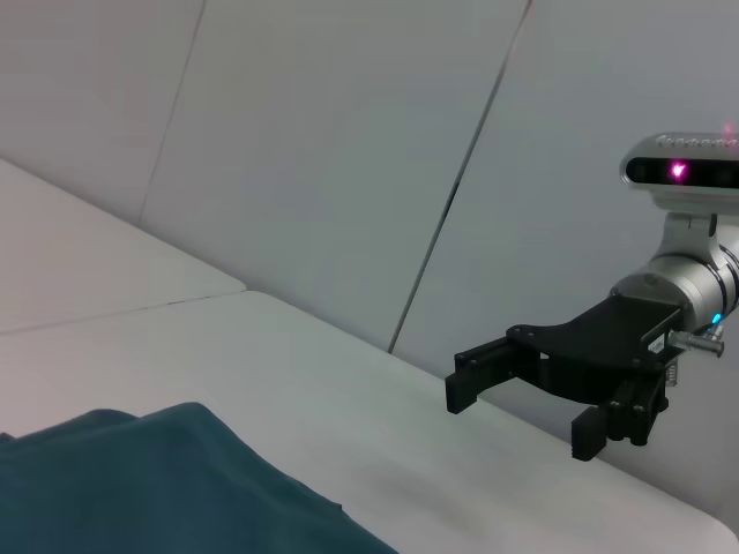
Is the shirt at (150, 491) further away from the camera than pixel (316, 111)? Answer yes or no.
No.
Say the depth of pixel (537, 501). [inches] Just the number.
22.9
Checking: how far is pixel (537, 481) from the shirt at (150, 491) (inches)? Just the number.
14.2
How far is pixel (238, 434) from where the picture was taken (inches)? Just the number.
19.6
What's the depth to pixel (520, 129) (inches)? Just the number.
29.7
